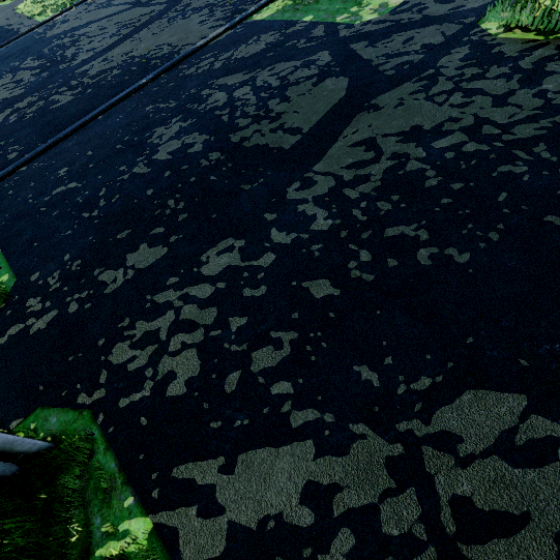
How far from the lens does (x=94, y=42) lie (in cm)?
748

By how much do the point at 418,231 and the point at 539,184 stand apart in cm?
92

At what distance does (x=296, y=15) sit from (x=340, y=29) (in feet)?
4.22

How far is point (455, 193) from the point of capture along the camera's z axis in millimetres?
2592

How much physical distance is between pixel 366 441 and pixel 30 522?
6.52ft

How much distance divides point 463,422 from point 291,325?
3.71 ft

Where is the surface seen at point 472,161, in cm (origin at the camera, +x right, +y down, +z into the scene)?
(156, -95, 274)

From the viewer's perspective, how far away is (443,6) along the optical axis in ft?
14.8

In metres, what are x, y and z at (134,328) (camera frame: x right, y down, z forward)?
(-1.16, 0.39, 2.62)

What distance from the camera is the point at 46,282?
10.4ft

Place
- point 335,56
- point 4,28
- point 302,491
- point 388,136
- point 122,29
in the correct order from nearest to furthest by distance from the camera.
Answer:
1. point 302,491
2. point 388,136
3. point 335,56
4. point 122,29
5. point 4,28

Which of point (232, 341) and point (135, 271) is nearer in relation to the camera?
point (232, 341)

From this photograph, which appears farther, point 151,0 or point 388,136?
point 151,0

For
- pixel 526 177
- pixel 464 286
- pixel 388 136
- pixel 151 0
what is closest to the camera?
pixel 464 286

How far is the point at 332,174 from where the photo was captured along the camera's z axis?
3.11 m

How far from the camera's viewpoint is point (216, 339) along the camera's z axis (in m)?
2.36

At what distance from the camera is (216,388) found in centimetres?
212

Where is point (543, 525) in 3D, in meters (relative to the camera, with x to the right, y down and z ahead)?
(1.14, 1.06, 1.38)

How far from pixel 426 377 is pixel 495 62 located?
3.50 metres

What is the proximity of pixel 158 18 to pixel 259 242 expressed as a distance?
7.46 m

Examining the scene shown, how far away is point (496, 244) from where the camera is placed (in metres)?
2.23

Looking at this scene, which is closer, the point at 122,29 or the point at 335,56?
the point at 335,56

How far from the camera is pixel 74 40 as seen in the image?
7940mm
